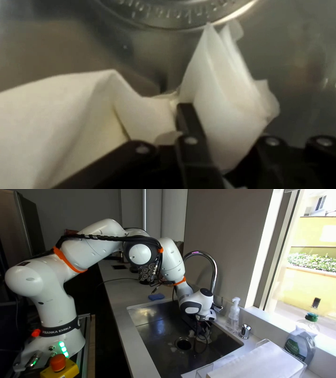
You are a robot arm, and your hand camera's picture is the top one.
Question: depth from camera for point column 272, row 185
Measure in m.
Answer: 0.101

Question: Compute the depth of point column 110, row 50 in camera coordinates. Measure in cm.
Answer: 16.6

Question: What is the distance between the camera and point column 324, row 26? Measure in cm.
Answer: 20.0

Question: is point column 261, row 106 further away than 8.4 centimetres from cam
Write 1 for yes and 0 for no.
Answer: 1

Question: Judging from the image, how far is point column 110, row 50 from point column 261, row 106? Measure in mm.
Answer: 75

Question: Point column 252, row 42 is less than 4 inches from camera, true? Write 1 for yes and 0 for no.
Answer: 0

